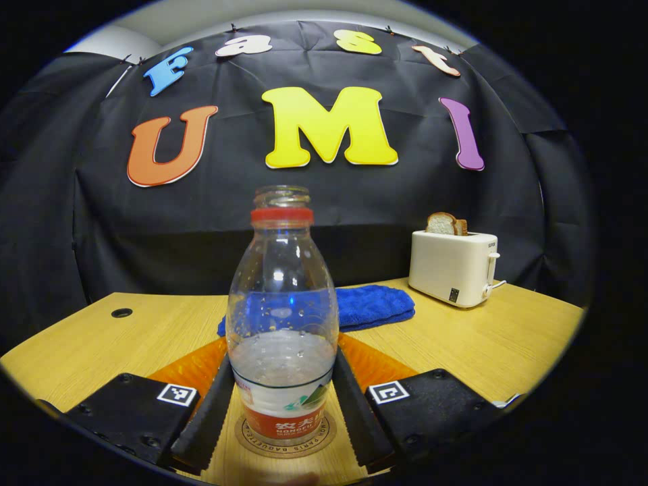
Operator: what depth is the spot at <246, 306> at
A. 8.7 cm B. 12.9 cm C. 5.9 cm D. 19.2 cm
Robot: A. 8.7 cm
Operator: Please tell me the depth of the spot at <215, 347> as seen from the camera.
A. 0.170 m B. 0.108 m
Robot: B. 0.108 m
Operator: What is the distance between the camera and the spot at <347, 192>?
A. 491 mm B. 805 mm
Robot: A. 491 mm
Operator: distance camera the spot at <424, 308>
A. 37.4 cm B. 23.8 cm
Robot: A. 37.4 cm
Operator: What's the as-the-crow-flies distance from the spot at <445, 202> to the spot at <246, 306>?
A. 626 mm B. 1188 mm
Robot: A. 626 mm
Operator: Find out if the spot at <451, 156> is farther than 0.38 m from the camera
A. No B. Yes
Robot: B. Yes
